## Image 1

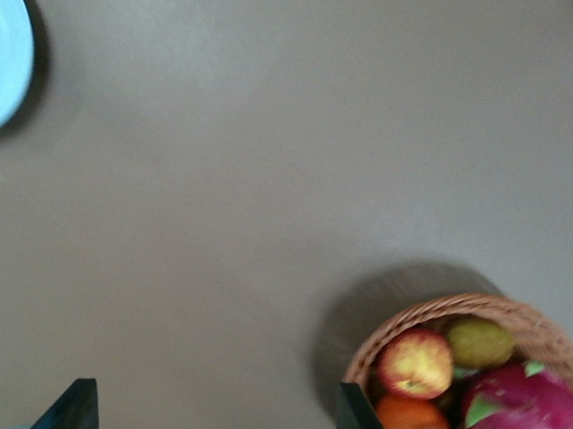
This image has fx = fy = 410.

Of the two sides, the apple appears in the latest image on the right.
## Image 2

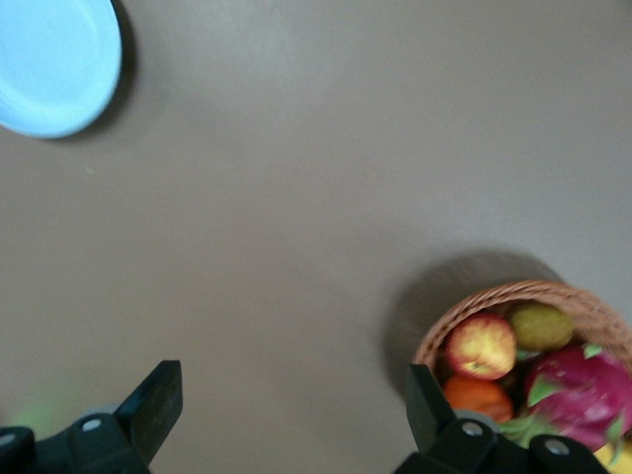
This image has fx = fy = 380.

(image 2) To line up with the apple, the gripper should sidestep right.
